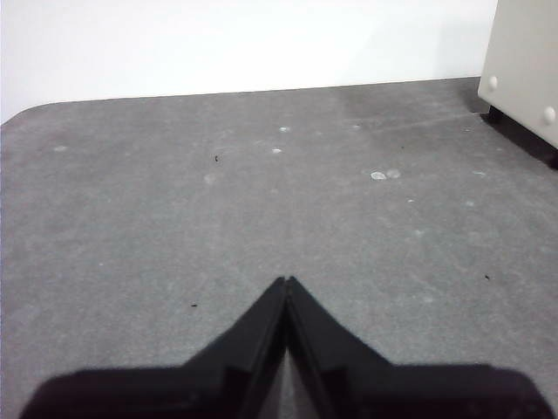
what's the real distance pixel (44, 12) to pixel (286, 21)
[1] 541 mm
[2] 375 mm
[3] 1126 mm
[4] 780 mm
2
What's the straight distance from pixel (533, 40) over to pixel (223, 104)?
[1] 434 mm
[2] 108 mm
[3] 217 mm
1
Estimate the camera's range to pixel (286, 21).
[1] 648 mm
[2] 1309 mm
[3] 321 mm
1
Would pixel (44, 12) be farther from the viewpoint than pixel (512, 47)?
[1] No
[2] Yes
2
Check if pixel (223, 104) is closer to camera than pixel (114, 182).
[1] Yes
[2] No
2
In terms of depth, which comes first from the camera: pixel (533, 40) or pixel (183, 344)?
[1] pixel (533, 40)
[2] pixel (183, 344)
2
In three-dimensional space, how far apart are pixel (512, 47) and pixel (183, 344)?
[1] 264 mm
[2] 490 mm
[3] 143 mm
2
